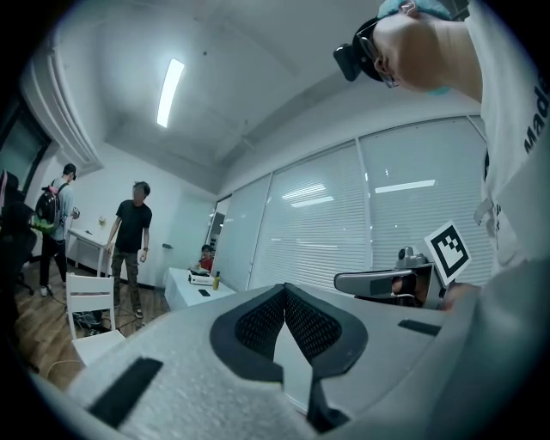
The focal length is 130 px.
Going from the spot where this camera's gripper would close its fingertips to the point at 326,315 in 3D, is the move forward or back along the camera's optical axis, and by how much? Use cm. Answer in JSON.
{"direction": "back", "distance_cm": 4.7}

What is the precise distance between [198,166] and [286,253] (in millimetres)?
2996

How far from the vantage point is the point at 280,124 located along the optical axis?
2.011m

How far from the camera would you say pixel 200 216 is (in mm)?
2616

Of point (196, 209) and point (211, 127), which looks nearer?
point (211, 127)

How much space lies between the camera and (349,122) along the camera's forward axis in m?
1.045

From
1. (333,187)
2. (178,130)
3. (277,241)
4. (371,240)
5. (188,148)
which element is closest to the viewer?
(371,240)

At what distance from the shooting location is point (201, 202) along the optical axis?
2.658 metres

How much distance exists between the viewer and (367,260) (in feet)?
2.163

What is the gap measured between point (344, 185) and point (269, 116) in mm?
1937

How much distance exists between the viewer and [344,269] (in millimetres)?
736

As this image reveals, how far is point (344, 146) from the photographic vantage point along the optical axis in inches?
40.52

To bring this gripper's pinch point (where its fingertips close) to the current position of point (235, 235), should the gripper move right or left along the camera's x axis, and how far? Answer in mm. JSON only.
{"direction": "left", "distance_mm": 633}

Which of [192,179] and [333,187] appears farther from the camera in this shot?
[192,179]

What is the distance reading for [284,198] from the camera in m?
1.319

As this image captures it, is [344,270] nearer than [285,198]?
Yes

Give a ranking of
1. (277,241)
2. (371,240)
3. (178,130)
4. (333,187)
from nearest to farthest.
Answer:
(371,240) < (333,187) < (277,241) < (178,130)

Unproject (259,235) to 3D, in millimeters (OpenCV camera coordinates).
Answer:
(-225, 144, 1395)

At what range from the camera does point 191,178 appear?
8.254 feet

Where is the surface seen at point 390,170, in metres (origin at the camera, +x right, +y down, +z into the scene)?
(0.770, -0.358, 0.706)

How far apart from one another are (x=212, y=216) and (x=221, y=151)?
4.960 ft

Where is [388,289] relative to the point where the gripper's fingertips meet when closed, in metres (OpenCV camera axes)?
(0.127, 0.031, 0.014)

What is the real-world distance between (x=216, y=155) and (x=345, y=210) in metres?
3.076

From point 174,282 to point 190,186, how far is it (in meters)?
2.223

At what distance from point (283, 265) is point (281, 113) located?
2323mm

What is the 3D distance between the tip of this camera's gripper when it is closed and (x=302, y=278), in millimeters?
889

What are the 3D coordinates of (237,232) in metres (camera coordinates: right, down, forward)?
(-0.578, 0.146, 1.727)
